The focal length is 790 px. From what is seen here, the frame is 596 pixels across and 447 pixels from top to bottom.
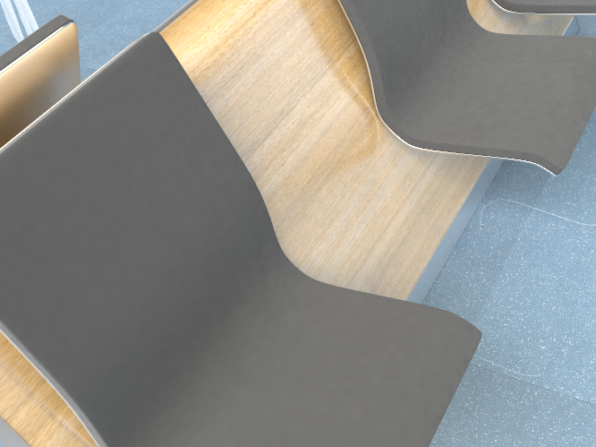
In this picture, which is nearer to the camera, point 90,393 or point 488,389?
point 90,393

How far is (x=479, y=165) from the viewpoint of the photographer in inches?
86.0

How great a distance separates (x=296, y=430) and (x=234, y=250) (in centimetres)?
33

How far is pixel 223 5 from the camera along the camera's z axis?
1549 millimetres

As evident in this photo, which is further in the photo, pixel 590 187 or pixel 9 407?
pixel 590 187

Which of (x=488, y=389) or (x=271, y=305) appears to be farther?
(x=488, y=389)

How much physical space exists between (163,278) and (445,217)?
979mm

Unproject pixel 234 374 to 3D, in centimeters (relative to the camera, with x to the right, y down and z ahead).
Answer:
(-11, 26, 139)

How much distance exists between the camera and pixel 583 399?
167 cm

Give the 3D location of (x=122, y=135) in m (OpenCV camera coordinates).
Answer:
(-0.27, -0.13, 1.23)

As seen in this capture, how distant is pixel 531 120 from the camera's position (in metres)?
1.75

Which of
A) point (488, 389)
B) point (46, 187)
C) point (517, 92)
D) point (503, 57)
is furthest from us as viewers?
point (503, 57)

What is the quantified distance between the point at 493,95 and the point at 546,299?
509 mm

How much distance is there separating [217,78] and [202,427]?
62cm

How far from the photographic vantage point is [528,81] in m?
1.87

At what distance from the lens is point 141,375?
4.11 feet

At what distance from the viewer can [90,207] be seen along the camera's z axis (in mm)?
1184

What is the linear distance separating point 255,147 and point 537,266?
2.80 feet

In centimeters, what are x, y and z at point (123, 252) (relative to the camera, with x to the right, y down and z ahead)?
(-26, 4, 122)

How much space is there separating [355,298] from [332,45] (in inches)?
22.7

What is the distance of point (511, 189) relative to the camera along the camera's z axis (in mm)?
2195

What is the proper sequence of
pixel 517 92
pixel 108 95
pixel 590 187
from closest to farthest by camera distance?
pixel 108 95
pixel 517 92
pixel 590 187

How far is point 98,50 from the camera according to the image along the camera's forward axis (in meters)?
3.16
